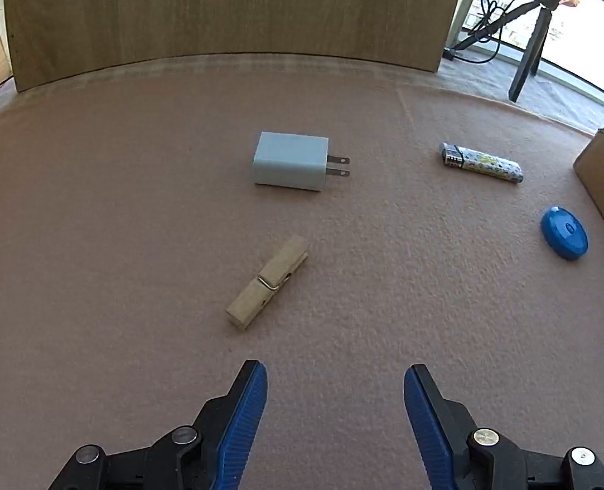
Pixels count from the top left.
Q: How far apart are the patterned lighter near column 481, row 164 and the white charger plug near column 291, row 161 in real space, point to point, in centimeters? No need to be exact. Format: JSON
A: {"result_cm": 16}
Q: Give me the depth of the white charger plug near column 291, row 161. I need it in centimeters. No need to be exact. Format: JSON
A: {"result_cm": 21}
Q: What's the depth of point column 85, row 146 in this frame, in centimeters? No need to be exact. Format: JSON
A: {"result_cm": 24}
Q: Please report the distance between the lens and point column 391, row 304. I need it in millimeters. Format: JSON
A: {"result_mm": 188}
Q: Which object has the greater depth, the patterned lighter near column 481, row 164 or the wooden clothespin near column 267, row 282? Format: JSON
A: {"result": "patterned lighter"}
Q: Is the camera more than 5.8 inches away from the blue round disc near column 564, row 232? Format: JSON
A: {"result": true}
